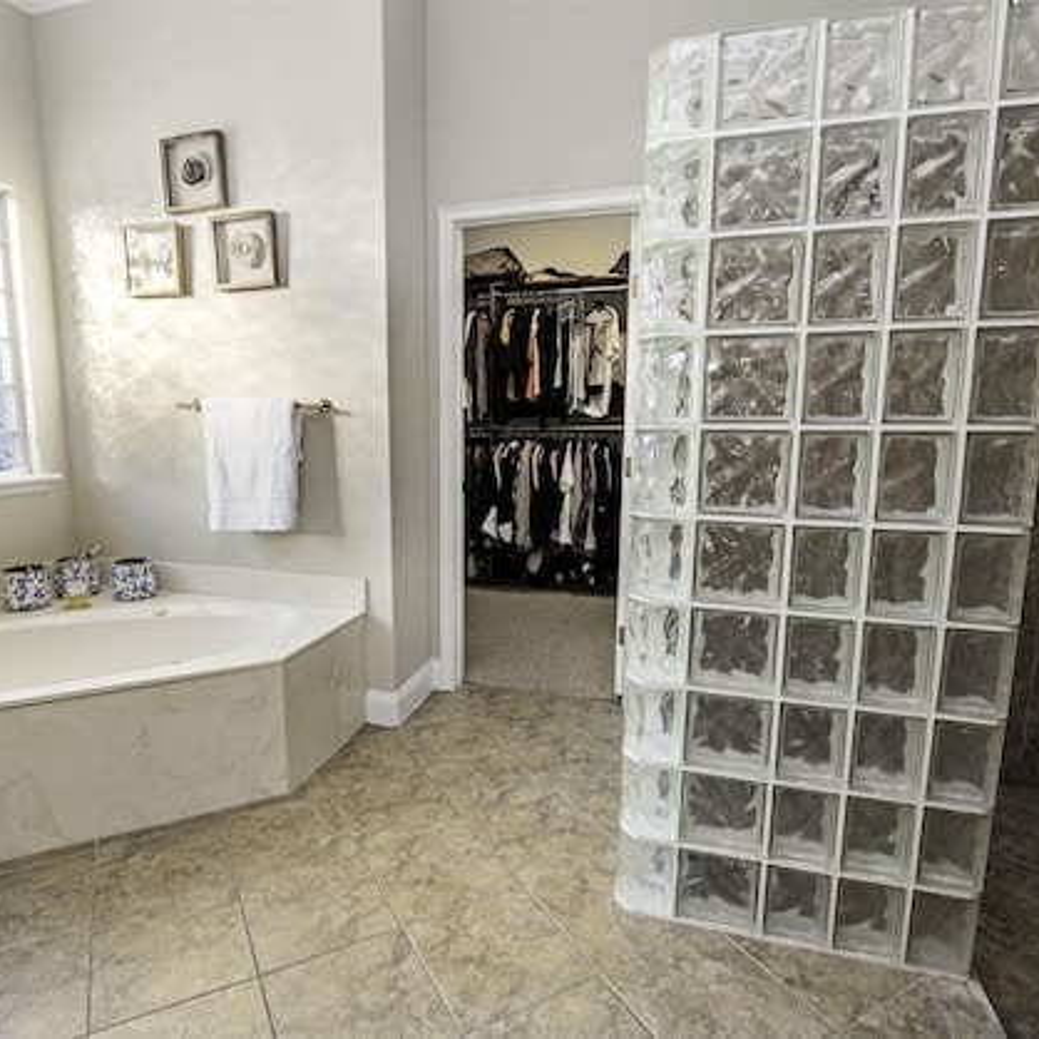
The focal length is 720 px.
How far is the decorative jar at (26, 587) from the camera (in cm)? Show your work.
Opposite edges: (0, 588), (52, 588)
Real span ≈ 20.7 cm
Span in pixels = 52 - 0 = 52 px
Depth = focal length * real span / span in pixels = 720 * 20.7 / 52 = 286.6 cm
